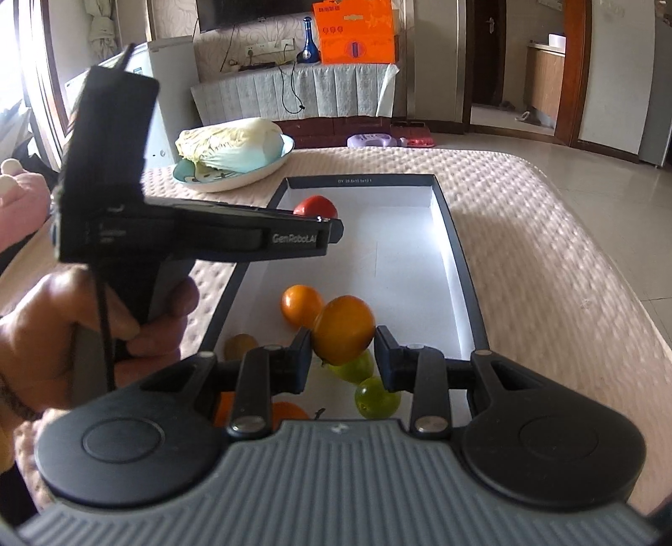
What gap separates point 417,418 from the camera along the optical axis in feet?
0.19

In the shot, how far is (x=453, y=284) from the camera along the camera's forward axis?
9.52 inches

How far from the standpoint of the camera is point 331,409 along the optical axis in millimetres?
180

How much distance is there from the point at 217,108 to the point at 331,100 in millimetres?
714

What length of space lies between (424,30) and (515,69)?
1.77m

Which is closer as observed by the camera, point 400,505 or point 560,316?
point 400,505

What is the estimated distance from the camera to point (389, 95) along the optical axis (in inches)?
59.70

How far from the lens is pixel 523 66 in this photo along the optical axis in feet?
8.10

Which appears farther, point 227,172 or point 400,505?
point 227,172

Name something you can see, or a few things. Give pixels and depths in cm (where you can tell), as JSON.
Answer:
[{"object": "orange fruit", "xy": [343, 330], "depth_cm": 13.2}, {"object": "brown kiwi", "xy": [240, 345]}]

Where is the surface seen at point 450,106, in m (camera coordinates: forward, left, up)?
(1.873, -0.750, 1.041)

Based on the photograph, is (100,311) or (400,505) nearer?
(400,505)

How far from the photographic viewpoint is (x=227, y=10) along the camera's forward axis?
148.8 centimetres

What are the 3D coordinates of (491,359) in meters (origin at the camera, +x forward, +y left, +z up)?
(0.081, -0.044, -0.030)

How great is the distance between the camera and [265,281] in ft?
0.90

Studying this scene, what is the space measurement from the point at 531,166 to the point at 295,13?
1870 mm

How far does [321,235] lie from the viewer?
169 mm

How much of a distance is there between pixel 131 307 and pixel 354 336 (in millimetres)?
108
